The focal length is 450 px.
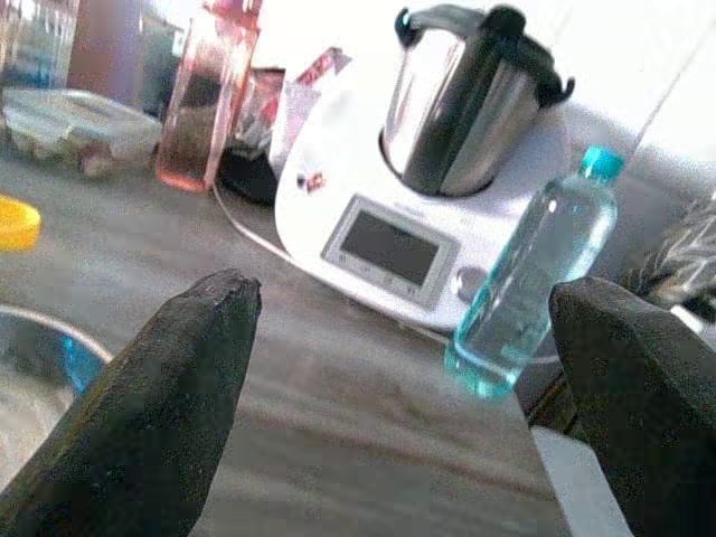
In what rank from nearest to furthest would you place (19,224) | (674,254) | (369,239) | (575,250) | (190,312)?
(190,312)
(19,224)
(575,250)
(369,239)
(674,254)

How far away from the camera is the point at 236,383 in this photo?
85 mm

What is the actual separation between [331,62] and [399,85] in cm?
19.3

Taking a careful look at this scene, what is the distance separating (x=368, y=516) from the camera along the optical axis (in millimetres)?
243

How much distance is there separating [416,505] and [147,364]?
0.809 ft

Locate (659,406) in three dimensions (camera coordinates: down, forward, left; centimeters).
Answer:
(2.2, 6.6, -4.4)

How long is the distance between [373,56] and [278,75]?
0.508ft

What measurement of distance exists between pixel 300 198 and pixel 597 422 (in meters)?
0.428

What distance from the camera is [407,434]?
318mm

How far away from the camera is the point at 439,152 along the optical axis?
0.457m

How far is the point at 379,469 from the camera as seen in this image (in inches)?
10.91

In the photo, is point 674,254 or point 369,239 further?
point 674,254

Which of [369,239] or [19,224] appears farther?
[369,239]

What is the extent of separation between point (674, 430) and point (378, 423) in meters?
0.272

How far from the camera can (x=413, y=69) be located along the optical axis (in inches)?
19.90

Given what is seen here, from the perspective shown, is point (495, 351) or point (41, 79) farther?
point (41, 79)

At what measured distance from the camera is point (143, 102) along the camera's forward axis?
0.690m

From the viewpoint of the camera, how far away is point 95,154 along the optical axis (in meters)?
0.471

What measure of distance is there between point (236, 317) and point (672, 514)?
0.245ft

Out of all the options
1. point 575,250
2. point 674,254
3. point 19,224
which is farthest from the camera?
point 674,254

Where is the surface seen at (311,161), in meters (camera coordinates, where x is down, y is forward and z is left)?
(-0.110, 0.502, 0.053)

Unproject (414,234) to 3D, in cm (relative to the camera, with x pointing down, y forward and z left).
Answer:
(-2.7, 47.9, -5.9)

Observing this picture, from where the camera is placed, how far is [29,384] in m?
0.208
